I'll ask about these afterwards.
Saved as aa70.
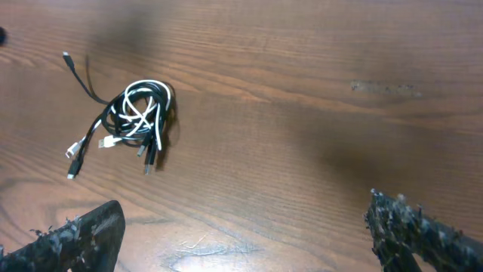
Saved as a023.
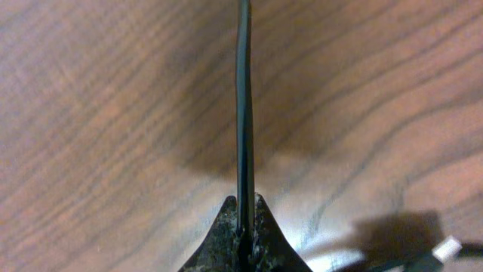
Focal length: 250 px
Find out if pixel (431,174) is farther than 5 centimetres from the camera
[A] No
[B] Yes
B
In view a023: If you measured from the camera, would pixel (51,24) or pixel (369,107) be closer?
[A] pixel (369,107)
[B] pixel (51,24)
A
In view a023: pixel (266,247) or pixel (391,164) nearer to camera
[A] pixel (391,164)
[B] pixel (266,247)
B
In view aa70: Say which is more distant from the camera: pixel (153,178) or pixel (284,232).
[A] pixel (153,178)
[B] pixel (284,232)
A
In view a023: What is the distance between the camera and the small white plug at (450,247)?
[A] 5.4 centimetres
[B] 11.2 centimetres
B
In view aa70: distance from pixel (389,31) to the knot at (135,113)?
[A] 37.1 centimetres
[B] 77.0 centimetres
A
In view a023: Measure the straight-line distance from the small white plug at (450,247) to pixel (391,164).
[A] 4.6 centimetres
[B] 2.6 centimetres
A
